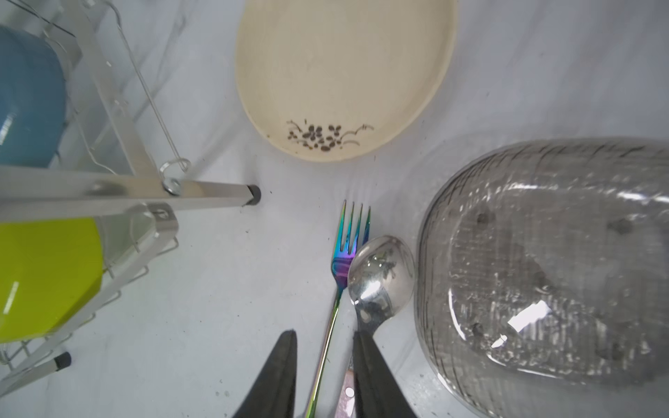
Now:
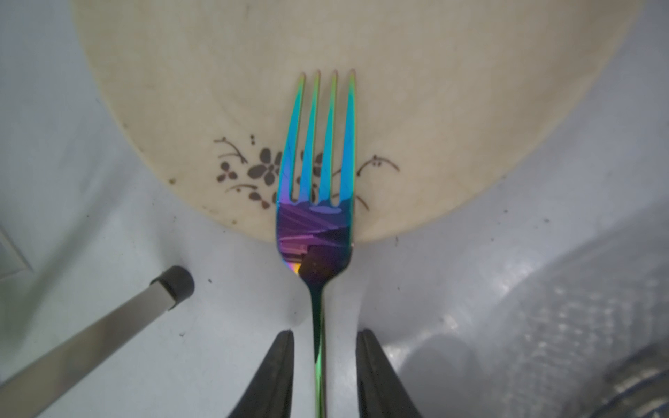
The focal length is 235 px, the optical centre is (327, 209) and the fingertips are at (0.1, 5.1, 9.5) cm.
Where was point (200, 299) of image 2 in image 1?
[263, 205]
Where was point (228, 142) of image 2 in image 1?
[293, 123]
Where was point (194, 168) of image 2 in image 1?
[278, 132]
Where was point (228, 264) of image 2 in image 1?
[283, 180]
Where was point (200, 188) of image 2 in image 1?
[280, 140]
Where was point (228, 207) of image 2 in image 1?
[293, 147]
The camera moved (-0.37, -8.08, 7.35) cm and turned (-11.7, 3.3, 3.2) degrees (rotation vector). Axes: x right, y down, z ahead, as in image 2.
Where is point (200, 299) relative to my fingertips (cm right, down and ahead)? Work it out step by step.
Same point in image 1: (263, 205)
Lens distortion: small
Without the rotation = (263, 205) rotated by (11.7, -3.3, -3.2) degrees = (245, 160)
Parallax in y = 160 - 299 = -139 px
Pixels from centre = 160 - 209 = -49 px
Depth = (focal length * move down - pixels from centre * move ahead) / parallax = (235 * (-8.08) - (-49) * 7.35) / (-139) = (-1898.8 - (-360.15)) / (-139) = -1538.65 / (-139) = 11.1 cm
Right of the camera ~ -6.0 cm
Down from the camera ~ 4.0 cm
Offset = (right, down, depth) - fingertips = (-6.0, 4.0, 11.1) - (0.1, 5.1, 9.5) = (-6.1, -1.1, 1.6) cm
Would the fingertips close on that exact spot? no
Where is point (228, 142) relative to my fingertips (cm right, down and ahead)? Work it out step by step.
Same point in image 1: (293, 123)
Lens distortion: small, but non-square pixels can throw off triangulation
Depth by eye ~ 9.7 cm
Right of the camera ~ -4.1 cm
Down from the camera ~ -2.6 cm
Offset = (right, down, depth) - fingertips = (-4.1, -2.6, 9.7) - (0.1, 5.1, 9.5) = (-4.2, -7.7, 0.2) cm
Would the fingertips close on that exact spot? no
